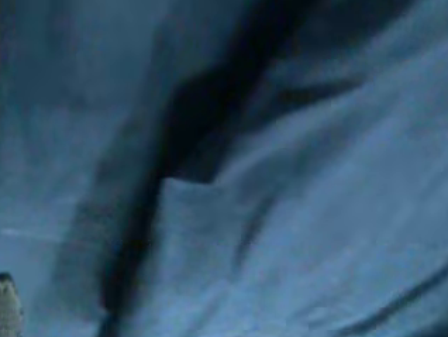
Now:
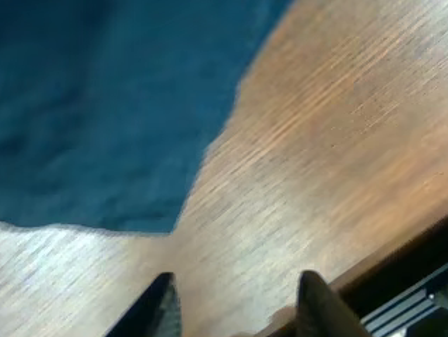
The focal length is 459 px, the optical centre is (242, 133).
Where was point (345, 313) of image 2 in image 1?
on the gripper
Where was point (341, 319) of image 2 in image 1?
on the gripper
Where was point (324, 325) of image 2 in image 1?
on the gripper
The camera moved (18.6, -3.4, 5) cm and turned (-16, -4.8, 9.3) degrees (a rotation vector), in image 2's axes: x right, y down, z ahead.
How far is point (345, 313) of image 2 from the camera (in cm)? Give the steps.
In image 1: it moves with the camera, so can't triangulate
Depth by eye ≈ 7.4 cm
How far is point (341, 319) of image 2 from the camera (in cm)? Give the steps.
In image 1: it moves with the camera, so can't triangulate
Depth by eye ≈ 7.1 cm
